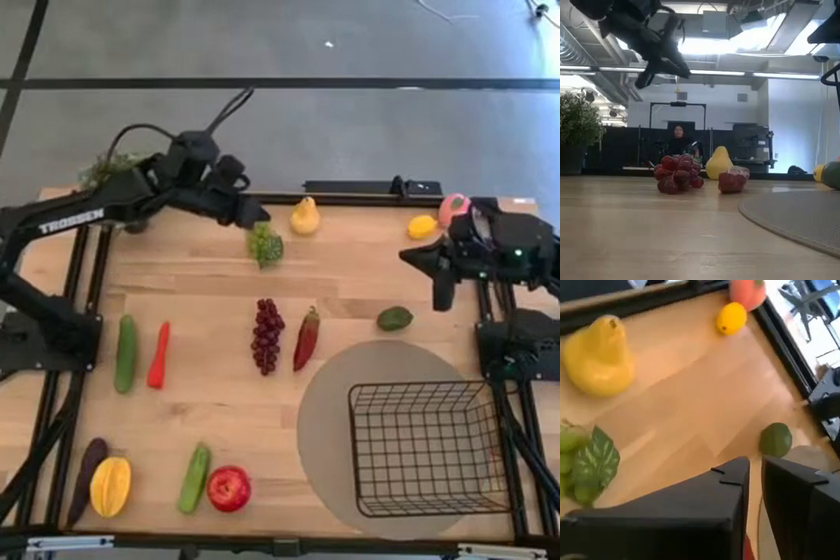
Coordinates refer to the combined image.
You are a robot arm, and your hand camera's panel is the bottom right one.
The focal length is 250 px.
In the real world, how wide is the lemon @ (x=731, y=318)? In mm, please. 62
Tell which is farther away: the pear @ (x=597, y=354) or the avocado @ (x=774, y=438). avocado
